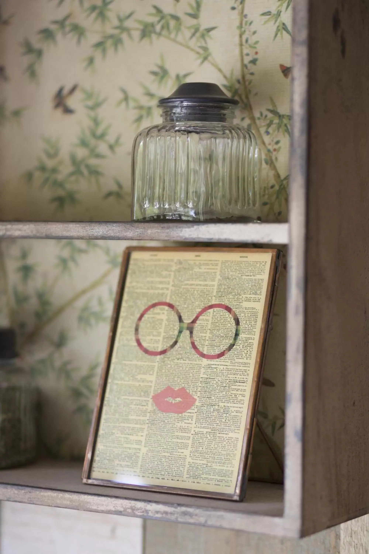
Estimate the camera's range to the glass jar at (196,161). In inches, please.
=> 50.3 in
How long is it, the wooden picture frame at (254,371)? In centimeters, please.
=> 29.3 cm
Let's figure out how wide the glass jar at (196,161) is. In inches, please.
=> 6.0 in
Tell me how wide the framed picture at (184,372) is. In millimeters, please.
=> 184 mm
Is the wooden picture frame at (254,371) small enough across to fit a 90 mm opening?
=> No
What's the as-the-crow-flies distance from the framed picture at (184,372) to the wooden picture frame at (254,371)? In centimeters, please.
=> 9.2 cm
